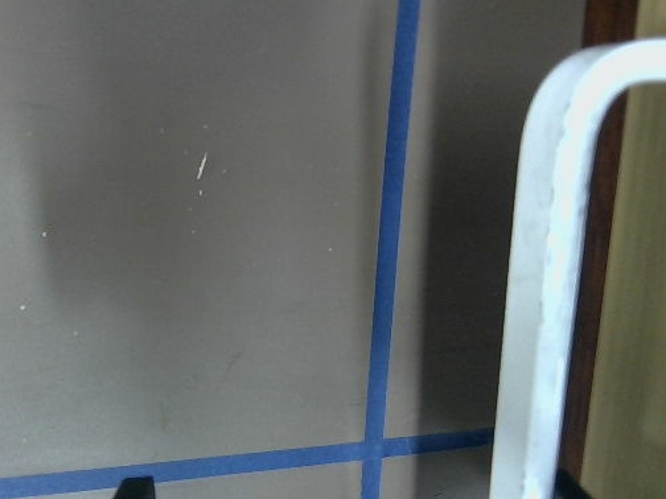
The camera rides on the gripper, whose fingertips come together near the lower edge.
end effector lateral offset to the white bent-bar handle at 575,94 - Right: 2 inches.
